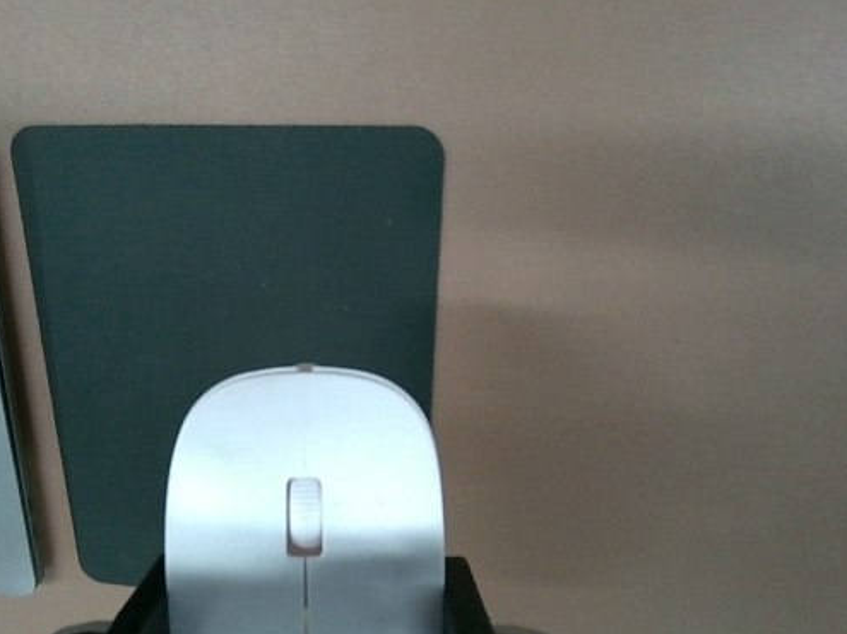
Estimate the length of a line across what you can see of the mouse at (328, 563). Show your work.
True size: about 5.7 cm
Edges: (165, 563), (444, 563)
Size in pixels = 444 - 165 = 279 px
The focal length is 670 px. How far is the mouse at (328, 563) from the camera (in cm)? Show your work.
Depth = focal length * true size / size in pixels = 670 * 5.7 / 279 = 13.7 cm
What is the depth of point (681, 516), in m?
0.258
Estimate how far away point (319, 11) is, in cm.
21.6
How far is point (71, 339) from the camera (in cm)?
27.1
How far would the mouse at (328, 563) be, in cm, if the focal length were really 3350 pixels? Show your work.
Depth = focal length * true size / size in pixels = 3350 * 5.7 / 279 = 68.4 cm
